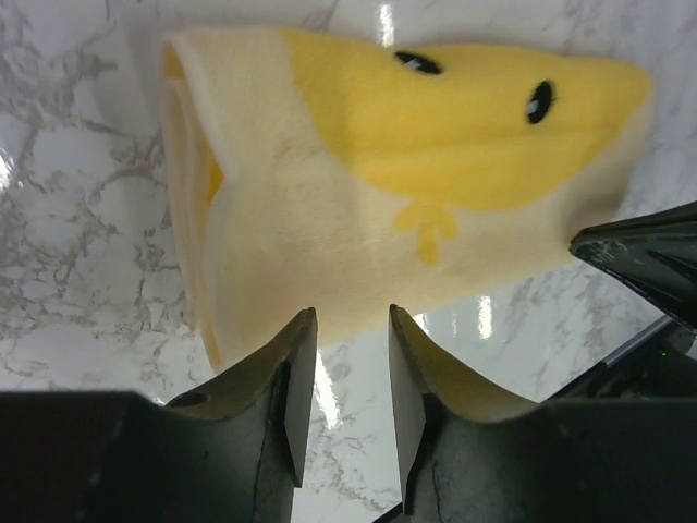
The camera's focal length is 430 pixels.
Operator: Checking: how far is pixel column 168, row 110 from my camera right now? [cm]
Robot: The depth of pixel column 168, row 110 is 14 centimeters.
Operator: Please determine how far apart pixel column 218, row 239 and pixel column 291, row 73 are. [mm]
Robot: The vector from pixel column 218, row 239 to pixel column 291, row 73 has a length of 61 millimeters.
